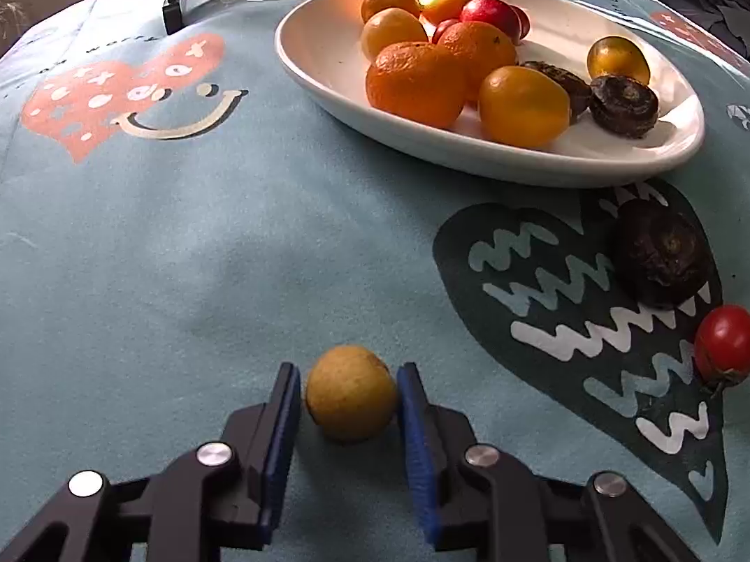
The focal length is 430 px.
### For a viewer looking at a mirror reflection of this photo, which item sits on the right-hand side, the dark wrinkled fruit at (663, 255) or the small yellow fruit at (351, 403)?
A. the dark wrinkled fruit B. the small yellow fruit
B.

### Suppose the small yellow fruit at (351, 403) got nudged directly away from the dark wrinkled fruit at (663, 255). Would it move to the left or right in the image?
A. right B. left
B.

